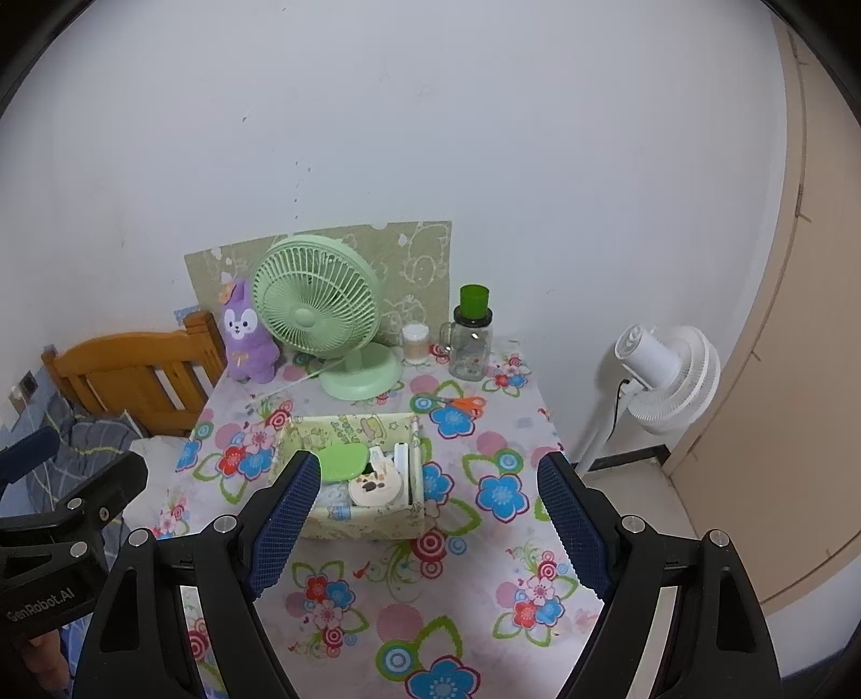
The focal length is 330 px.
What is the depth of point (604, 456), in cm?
124.4
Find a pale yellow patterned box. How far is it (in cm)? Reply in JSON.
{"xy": [375, 430], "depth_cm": 47.6}
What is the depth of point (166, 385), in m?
0.77
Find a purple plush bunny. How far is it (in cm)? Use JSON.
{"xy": [252, 350], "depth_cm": 62.4}
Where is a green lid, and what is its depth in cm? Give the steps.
Pixel: (473, 294)
Endpoints: (472, 319), (474, 284)
Size in the image = sqrt((474 - 472)**2 + (319 - 284)**2) = 35 px
Actual size ~ 6.4 cm
Depth = focal length * actual size / size in the image = 330 * 6.4 / 35 = 60.3 cm
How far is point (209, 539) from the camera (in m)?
0.06
